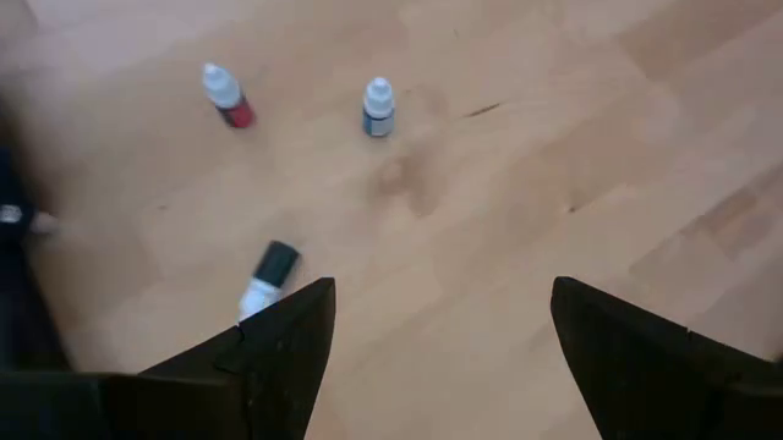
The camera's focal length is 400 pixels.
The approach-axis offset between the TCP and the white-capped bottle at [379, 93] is 13.7 cm.
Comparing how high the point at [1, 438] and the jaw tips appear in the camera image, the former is lower.
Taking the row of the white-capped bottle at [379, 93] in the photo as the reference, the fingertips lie below it.
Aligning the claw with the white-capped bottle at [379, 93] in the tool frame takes 1.9 cm to the left and 4.9 cm up.
